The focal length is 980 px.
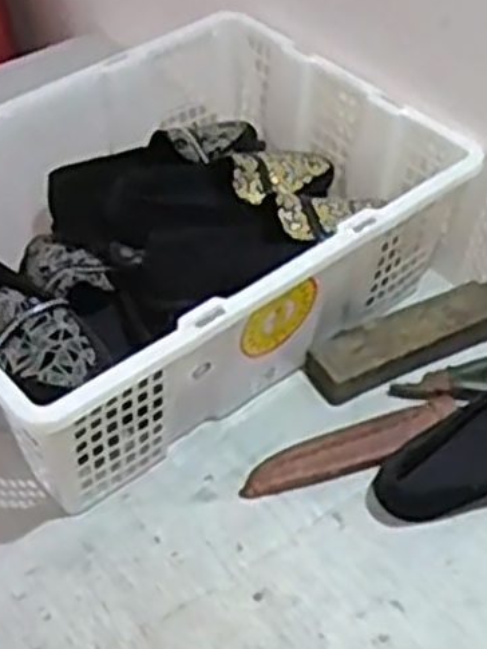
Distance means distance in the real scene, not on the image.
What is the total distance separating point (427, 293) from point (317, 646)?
388mm

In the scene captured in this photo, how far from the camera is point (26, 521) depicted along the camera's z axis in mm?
790

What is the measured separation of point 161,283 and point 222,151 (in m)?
0.18

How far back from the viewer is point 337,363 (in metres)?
0.89

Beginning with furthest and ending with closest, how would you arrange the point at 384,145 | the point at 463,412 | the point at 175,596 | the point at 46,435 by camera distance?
the point at 384,145 > the point at 463,412 > the point at 175,596 > the point at 46,435

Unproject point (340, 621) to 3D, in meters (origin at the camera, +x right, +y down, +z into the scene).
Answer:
(0.073, 0.223, 0.734)

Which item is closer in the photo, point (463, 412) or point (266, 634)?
point (266, 634)

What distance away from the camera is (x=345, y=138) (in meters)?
1.01

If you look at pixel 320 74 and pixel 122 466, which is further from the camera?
pixel 320 74

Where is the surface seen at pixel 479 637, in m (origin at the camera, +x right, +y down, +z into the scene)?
(0.174, 0.232, 0.729)

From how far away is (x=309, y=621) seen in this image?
732mm

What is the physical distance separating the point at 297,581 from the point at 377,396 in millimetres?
206

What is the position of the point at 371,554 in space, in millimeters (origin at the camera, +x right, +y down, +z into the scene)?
(100, 181, 773)

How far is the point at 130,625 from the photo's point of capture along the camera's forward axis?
0.72m

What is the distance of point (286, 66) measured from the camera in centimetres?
104.9

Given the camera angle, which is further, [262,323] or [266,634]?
[262,323]

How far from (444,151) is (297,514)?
38.0 centimetres

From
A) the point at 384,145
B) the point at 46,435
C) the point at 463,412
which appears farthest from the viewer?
the point at 384,145

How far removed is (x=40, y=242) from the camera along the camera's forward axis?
95.0cm

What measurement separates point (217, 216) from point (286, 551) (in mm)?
329

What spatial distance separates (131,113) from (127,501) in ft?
1.40

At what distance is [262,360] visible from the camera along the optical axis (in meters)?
0.85

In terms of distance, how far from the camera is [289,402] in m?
0.89
